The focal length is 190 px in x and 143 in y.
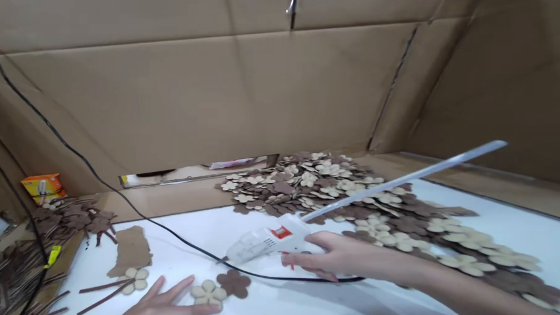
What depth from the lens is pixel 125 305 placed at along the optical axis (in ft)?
0.56

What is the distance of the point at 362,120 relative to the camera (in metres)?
0.76

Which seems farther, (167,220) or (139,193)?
(139,193)

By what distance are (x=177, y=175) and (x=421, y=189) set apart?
0.60 meters

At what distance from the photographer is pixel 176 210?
0.39m

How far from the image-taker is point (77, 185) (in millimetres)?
360

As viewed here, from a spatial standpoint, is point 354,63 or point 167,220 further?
point 354,63

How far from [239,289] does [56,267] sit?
0.979 ft

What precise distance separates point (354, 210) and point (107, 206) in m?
0.54

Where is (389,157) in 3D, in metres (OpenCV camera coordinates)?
(0.327, 0.012, 0.880)

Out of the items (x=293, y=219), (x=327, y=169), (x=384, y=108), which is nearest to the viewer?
(x=293, y=219)

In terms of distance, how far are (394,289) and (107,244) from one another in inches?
17.44

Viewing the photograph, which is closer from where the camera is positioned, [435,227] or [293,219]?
[293,219]

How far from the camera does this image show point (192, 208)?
0.41m

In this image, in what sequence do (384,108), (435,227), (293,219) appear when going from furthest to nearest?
(384,108)
(435,227)
(293,219)

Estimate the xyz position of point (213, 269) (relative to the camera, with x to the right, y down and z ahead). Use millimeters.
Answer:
(-90, 225, 262)

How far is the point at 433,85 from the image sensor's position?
816 mm

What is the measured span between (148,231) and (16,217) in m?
0.36

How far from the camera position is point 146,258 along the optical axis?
0.24 metres

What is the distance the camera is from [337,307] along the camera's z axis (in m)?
0.26

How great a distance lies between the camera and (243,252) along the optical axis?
0.775 ft

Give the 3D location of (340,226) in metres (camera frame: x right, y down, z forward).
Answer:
(0.102, 0.172, 0.428)

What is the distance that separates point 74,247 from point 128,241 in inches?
4.08
